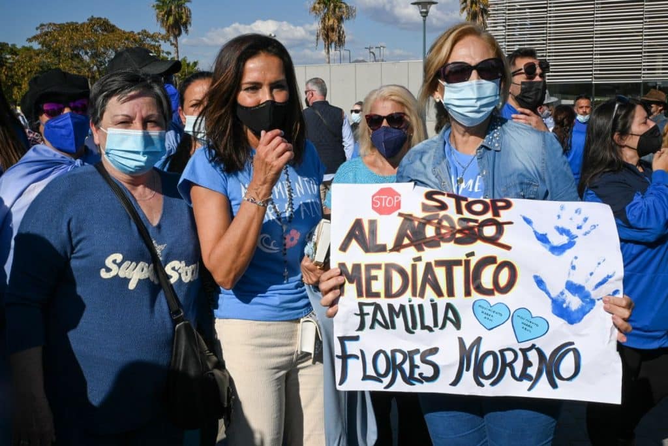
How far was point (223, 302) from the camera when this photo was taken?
247 cm

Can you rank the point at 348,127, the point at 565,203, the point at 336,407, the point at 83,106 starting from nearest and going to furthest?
the point at 565,203 < the point at 336,407 < the point at 83,106 < the point at 348,127

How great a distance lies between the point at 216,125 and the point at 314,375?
1152 mm

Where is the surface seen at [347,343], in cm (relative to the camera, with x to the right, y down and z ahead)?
(5, 44, 221)

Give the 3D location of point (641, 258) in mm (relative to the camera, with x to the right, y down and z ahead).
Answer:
(1631, 190, 3178)

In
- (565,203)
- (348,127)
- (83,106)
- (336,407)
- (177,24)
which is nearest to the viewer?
(565,203)

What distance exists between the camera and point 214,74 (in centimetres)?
254

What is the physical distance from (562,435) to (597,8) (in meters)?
17.7

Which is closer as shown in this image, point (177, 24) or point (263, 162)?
point (263, 162)

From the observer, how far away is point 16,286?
6.95ft

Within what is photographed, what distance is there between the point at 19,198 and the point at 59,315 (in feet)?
3.06

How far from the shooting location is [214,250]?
2.29 metres

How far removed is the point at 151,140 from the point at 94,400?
1.01 meters

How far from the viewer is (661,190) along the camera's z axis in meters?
3.08

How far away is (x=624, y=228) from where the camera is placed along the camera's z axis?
10.3 ft

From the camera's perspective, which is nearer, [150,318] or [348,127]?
[150,318]

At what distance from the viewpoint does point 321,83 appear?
341 inches

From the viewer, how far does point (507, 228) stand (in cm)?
211

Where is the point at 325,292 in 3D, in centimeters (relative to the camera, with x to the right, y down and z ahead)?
(-3, 25, 219)

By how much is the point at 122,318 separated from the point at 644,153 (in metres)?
2.91

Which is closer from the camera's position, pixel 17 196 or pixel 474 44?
pixel 474 44

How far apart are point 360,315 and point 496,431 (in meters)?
0.66

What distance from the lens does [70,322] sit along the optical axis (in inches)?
86.7
